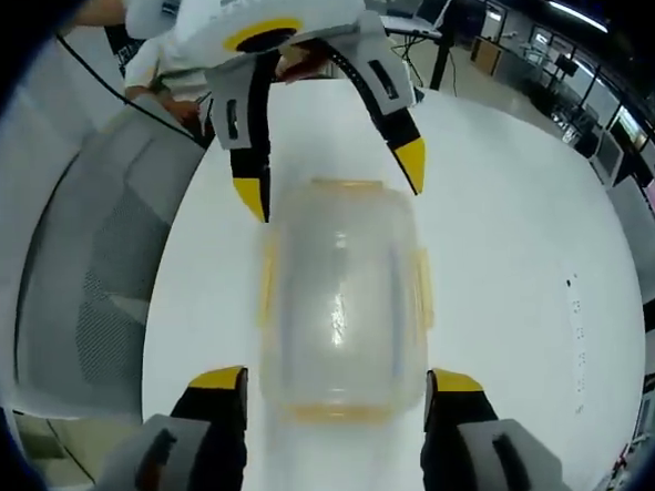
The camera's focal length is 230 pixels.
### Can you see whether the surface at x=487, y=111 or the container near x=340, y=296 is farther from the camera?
the surface at x=487, y=111

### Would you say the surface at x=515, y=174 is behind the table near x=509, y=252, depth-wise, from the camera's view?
yes

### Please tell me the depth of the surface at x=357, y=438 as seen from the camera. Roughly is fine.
~6 inches

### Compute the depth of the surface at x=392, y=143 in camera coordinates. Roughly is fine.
~5 inches

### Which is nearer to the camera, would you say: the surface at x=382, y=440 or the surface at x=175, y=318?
the surface at x=382, y=440

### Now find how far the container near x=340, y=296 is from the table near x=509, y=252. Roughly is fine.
~9 inches

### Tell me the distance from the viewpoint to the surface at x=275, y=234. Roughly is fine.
~10 inches

